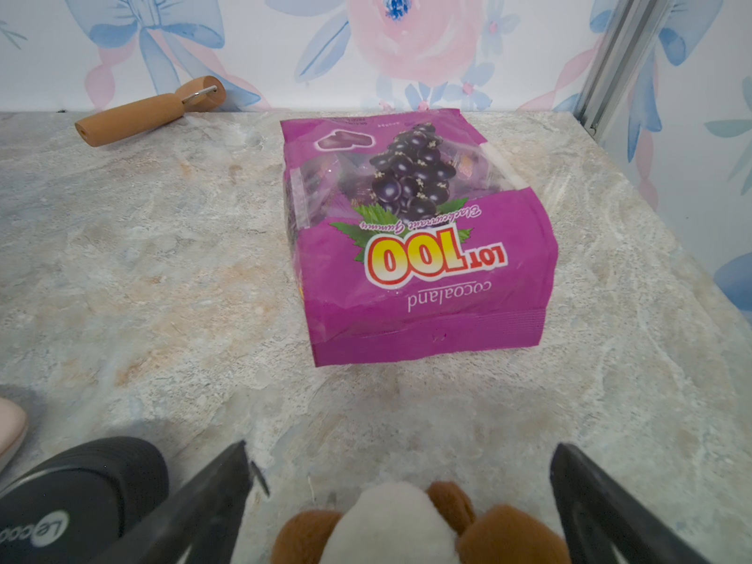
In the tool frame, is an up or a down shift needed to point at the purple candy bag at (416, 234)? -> Up.
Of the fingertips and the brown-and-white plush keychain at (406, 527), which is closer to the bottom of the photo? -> The brown-and-white plush keychain at (406, 527).
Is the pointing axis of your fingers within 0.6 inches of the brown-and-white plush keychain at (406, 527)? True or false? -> False.
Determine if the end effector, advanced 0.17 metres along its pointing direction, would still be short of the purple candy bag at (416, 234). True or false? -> False.
